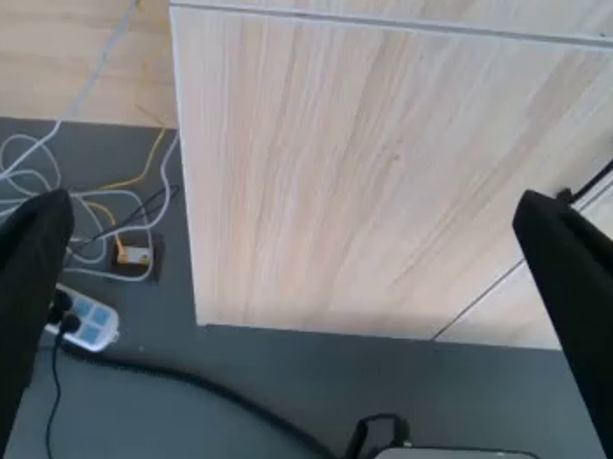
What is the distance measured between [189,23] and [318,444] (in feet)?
2.34

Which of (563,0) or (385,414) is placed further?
(385,414)

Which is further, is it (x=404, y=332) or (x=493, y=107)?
(x=404, y=332)

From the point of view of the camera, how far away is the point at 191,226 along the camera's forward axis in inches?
25.41

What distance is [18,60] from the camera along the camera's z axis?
950mm

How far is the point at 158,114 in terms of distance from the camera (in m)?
1.07

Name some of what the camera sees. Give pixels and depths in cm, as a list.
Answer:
- cabinet fronts (362, 168): 55.5 cm
- power strip (91, 321): 92.4 cm

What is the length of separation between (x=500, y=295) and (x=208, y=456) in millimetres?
495

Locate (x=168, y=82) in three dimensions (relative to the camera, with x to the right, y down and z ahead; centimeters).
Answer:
(-24.5, -25.9, 100.2)

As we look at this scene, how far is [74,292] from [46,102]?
0.37m

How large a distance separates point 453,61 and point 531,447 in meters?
0.76

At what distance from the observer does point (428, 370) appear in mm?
996

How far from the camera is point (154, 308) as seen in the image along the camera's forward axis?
3.169 ft

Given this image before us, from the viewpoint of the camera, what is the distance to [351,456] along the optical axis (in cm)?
90.2

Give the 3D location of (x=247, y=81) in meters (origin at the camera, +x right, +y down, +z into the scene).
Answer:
(-0.047, -0.116, 0.449)

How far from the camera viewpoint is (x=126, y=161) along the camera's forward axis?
106.1 cm

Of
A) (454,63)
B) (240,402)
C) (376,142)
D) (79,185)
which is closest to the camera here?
(454,63)

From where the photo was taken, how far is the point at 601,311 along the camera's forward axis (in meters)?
0.10
